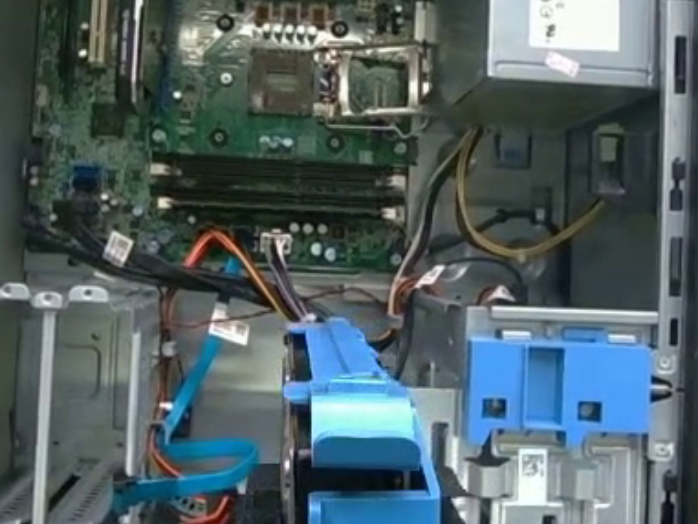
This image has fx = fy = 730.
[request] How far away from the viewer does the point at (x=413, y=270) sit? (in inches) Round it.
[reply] It's 19 inches away.
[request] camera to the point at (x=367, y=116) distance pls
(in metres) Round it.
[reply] Around 0.46 metres.
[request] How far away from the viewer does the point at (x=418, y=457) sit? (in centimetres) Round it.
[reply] That's 12 centimetres.
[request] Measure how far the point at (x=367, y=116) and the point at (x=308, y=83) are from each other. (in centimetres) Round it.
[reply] approx 4 centimetres
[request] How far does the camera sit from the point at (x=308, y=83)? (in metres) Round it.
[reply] I'd estimate 0.46 metres.
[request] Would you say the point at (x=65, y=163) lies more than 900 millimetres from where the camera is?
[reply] nope
